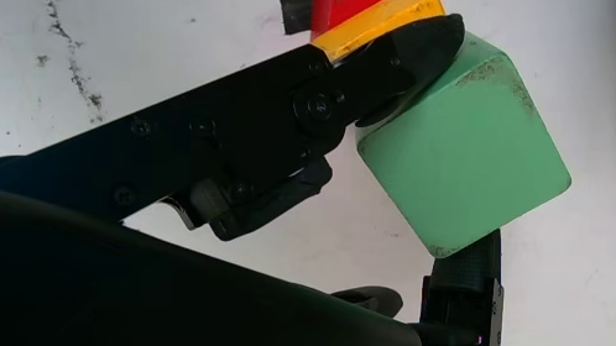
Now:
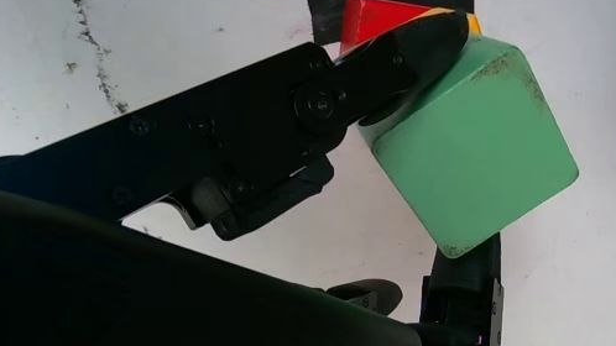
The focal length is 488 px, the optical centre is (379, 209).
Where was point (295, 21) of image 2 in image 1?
[265, 10]
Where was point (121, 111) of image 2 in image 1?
[96, 104]
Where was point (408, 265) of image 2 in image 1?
[384, 247]
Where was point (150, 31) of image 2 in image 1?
[122, 23]
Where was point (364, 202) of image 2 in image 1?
[339, 186]
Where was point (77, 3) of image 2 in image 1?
out of view
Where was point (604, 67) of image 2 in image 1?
[558, 50]
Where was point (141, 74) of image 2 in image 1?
[114, 66]
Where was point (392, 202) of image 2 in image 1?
[366, 186]
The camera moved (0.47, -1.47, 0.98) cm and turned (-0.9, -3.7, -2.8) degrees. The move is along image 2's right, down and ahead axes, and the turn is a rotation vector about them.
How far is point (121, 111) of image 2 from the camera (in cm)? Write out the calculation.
Same point in image 1: (96, 104)
Lens distortion: small
Without the rotation = (96, 104) rotated by (0.9, 3.7, 2.8) degrees = (141, 87)
Parallax in y = 87 - 111 = -24 px
Pixels from centre = 87 - 209 = -122 px
Depth = (focal length × move down - pixels from centre × move ahead) / parallax = (488 × (-1.47) - (-122) × 0.98) / (-24) = (-717.36 - (-119.56)) / (-24) = -597.8 / (-24) = 24.9 cm
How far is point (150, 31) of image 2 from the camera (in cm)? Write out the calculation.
Same point in image 1: (122, 23)
Lens distortion: small
Without the rotation = (122, 23) rotated by (0.9, 3.7, 2.8) degrees = (169, 9)
Parallax in y = 9 - 31 = -22 px
Pixels from centre = 9 - 209 = -200 px
Depth = (focal length × move down - pixels from centre × move ahead) / parallax = (488 × (-1.47) - (-200) × 0.98) / (-22) = (-717.36 - (-196)) / (-22) = -521.36 / (-22) = 23.7 cm
